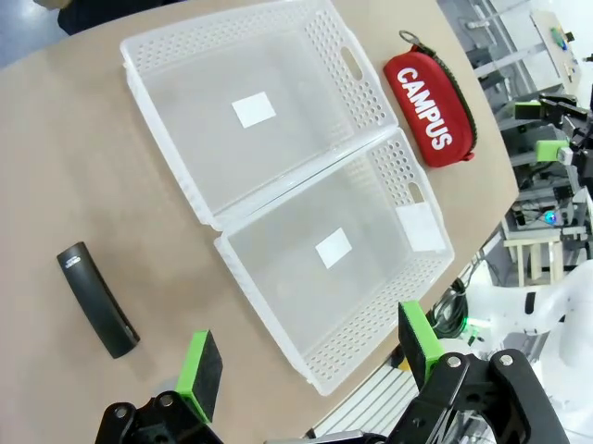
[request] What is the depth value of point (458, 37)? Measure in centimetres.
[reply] 238.4 centimetres.
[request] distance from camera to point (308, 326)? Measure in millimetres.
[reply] 418 millimetres.
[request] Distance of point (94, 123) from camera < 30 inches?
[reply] Yes.
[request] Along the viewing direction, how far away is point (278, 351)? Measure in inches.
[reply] 15.7 inches.
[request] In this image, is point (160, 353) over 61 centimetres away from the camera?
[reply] No.
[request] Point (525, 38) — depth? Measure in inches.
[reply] 108.9 inches.
